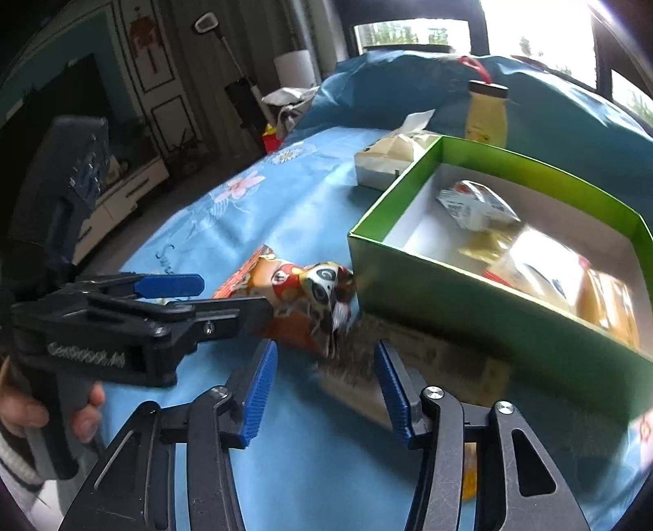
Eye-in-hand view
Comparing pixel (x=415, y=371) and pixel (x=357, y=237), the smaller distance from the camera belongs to pixel (x=415, y=371).
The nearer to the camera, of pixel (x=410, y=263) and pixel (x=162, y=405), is pixel (x=410, y=263).
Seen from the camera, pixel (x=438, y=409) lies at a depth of 3 inches.
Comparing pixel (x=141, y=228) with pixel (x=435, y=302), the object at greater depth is pixel (x=141, y=228).
